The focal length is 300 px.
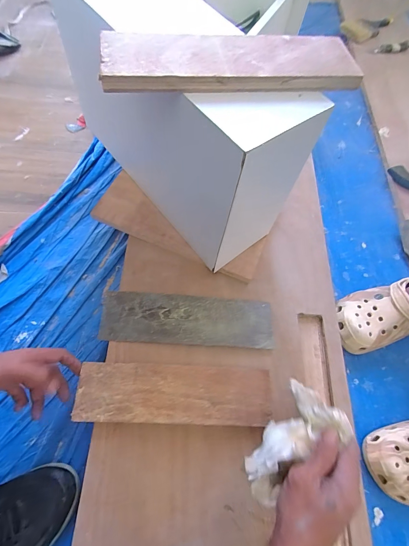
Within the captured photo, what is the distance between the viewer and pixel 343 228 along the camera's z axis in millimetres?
735

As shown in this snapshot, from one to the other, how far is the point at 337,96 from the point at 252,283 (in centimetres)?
74.2

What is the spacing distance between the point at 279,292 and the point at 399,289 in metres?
0.24

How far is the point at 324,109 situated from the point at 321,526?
431 millimetres

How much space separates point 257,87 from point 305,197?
14.08 inches

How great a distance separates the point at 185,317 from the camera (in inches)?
20.18

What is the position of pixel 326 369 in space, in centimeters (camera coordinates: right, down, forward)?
(21.4, 16.8, 51.8)

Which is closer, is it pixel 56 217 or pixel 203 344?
pixel 203 344

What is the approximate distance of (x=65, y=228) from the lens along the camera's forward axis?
0.68 metres

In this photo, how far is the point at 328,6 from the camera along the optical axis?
3.694 feet

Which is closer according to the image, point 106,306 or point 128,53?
point 128,53

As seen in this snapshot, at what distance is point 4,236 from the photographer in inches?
25.98

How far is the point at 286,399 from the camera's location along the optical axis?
478mm

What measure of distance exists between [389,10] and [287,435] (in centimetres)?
150.8

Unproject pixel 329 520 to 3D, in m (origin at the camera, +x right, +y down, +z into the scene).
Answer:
(0.121, 0.239, 0.286)

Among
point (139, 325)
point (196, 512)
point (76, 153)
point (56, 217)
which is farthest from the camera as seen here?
point (76, 153)

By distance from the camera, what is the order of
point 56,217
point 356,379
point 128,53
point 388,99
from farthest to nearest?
point 388,99
point 56,217
point 356,379
point 128,53

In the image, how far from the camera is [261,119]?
0.36 metres

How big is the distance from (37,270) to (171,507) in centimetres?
50.5

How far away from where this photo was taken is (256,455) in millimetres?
350

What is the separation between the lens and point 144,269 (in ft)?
1.81

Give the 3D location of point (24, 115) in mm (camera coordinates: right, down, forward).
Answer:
(-510, -446, 839)
